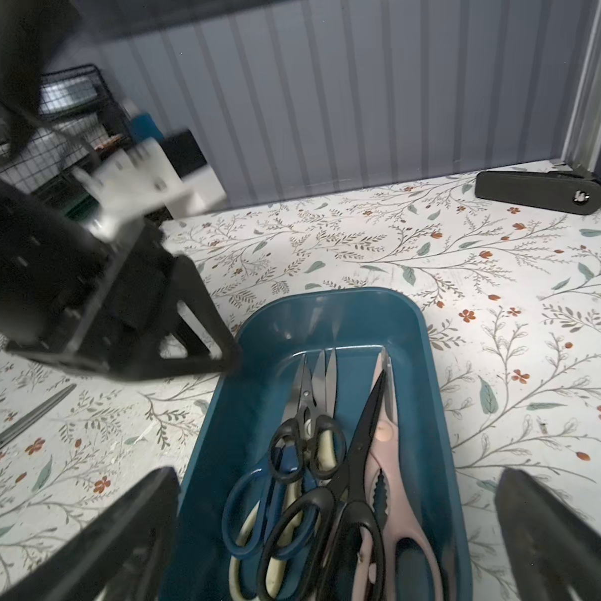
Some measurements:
(1) Sideways, where's the storage box at 434,395 compared to the fingertips?
a. right: 6.1 centimetres
b. left: 6.1 centimetres
Solution: a
(2) Estimate how much forward motion is left before the fingertips come level with the storage box at 434,395.
a. 11.0 centimetres
b. 3.3 centimetres
c. 7.3 centimetres
d. 4.9 centimetres
Solution: a
